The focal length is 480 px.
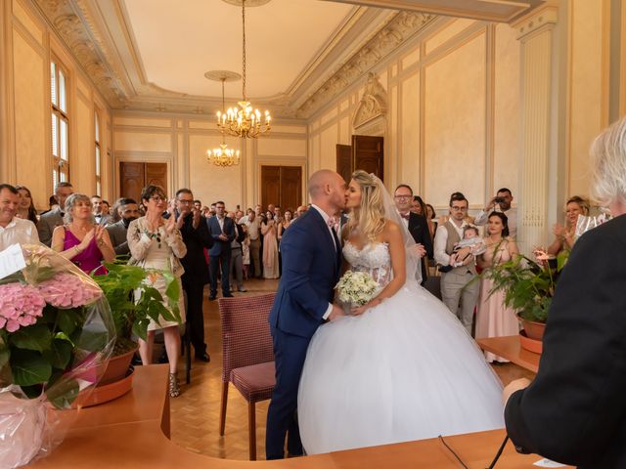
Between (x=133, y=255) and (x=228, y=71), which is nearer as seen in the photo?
(x=133, y=255)

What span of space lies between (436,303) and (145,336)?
5.50ft

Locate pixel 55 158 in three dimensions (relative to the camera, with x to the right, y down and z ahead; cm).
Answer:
(-446, -131, 834)

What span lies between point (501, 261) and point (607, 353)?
13.1 feet

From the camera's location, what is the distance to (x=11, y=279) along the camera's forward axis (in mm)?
1188

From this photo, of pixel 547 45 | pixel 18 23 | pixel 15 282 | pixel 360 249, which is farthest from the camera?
pixel 18 23

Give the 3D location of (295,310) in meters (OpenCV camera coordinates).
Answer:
(-0.09, 0.41, 2.59)

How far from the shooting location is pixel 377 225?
9.30ft

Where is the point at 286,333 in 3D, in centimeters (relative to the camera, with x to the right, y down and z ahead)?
(-14, 53, 259)

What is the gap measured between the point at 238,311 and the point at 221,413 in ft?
2.41

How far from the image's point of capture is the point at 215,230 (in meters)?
8.61

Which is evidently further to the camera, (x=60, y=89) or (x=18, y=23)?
(x=60, y=89)

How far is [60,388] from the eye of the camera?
124 cm

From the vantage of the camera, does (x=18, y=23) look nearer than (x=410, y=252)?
No

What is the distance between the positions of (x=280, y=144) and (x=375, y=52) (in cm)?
629

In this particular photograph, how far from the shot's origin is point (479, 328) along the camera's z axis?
474 centimetres

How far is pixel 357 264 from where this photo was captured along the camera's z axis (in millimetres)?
2895

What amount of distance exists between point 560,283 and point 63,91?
33.2 ft

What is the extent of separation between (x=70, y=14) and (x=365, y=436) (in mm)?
8491

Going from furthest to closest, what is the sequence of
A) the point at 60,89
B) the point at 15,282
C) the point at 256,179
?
the point at 256,179, the point at 60,89, the point at 15,282

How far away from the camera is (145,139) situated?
1429 cm

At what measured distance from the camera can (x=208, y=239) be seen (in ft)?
14.8

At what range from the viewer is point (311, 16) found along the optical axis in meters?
8.40
